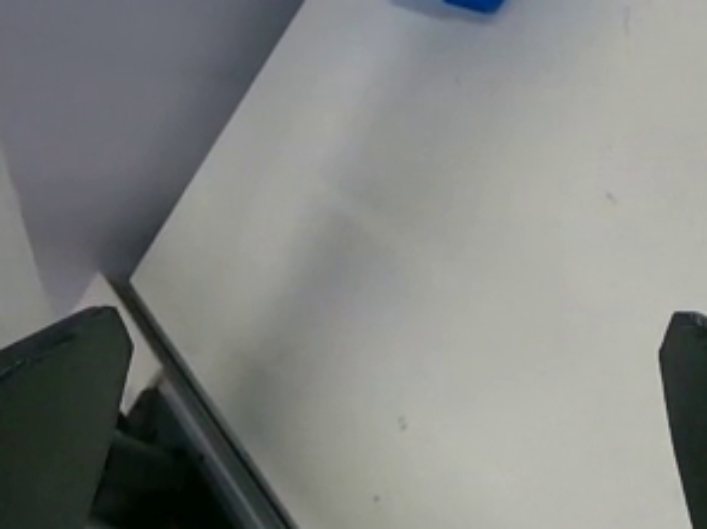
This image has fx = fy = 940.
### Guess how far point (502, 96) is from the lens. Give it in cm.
~54.9 centimeters

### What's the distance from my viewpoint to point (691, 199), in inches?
~16.3 inches

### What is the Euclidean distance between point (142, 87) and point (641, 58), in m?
~0.481 meters

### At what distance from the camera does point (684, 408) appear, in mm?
~135 millimeters

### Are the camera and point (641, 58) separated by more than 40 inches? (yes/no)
No

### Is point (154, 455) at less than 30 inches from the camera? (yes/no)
Yes

